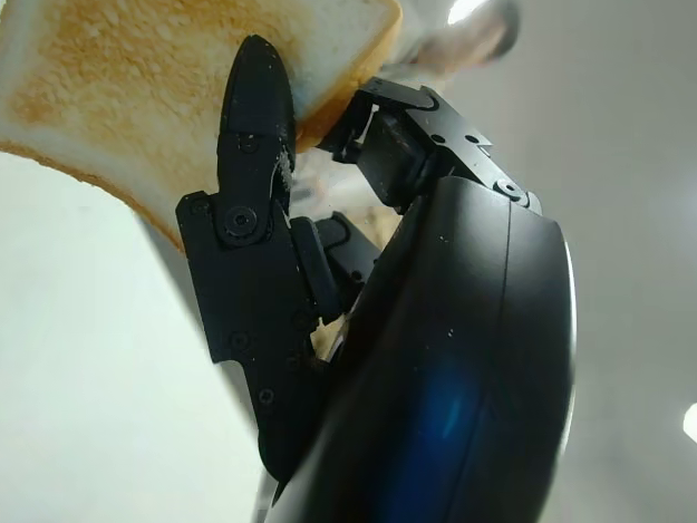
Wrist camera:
Does pixel x=23, y=376 fall at a range of less than 50 cm from the camera? Return a boolean.
Answer: True
whether pixel x=657, y=342 is farther from the viewer than pixel x=10, y=304
Return a boolean.
Answer: True
Report the depth value at pixel x=262, y=281. Measure in centimetres. A rough figure will do.
Answer: 7 cm
Guess how far pixel x=664, y=463 is from the lens. Measure in centimetres. A rough figure will do.
Answer: 107 cm
Pixel x=657, y=342 and pixel x=57, y=395: distance? Measure in centimetres. A rough figure will do.
Answer: 149 cm
Give me the depth of pixel x=57, y=395. Measure in centimetres. A rough figure will do.
Answer: 33 cm
